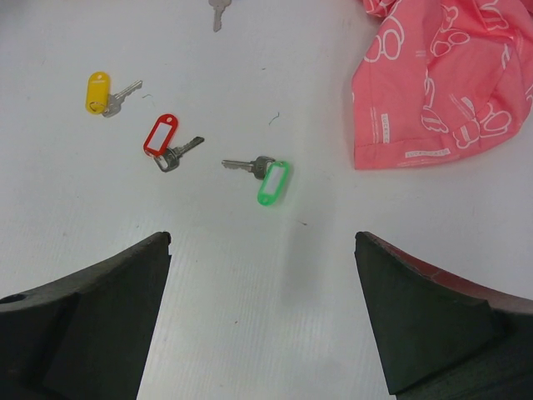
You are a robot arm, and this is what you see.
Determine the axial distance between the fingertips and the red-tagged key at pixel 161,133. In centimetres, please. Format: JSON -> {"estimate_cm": 17.7}
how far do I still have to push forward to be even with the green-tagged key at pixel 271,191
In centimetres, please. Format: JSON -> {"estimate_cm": 11.6}
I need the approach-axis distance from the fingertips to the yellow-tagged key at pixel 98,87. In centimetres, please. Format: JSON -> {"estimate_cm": 22.3}
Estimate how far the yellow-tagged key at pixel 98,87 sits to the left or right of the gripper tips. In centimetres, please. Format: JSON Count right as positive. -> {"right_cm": -17.2}
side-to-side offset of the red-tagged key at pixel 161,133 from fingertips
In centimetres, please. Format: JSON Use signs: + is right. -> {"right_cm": -10.3}
